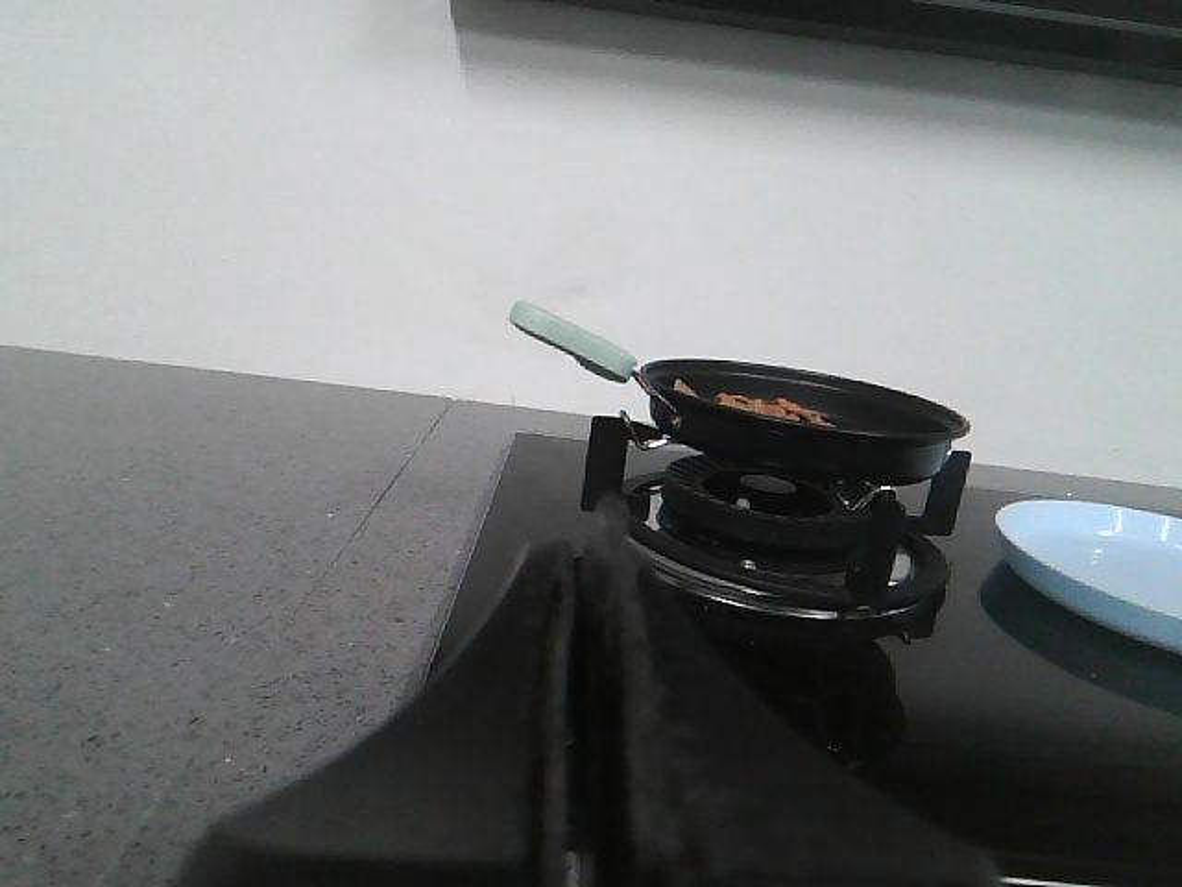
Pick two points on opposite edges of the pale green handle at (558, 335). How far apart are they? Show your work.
Real span: about 6.6 cm
Endpoints: (509, 311), (635, 374)
Span in pixels = sqrt((635 - 509)^2 + (374 - 311)^2) = 141 px
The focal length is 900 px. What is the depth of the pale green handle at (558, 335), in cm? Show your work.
Depth = focal length * real span / span in pixels = 900 * 6.6 / 141 = 42.1 cm
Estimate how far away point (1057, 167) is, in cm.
70.4
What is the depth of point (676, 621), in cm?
9.9
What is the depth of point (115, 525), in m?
0.437
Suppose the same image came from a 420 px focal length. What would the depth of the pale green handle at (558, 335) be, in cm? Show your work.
Depth = focal length * real span / span in pixels = 420 * 6.6 / 141 = 19.7 cm
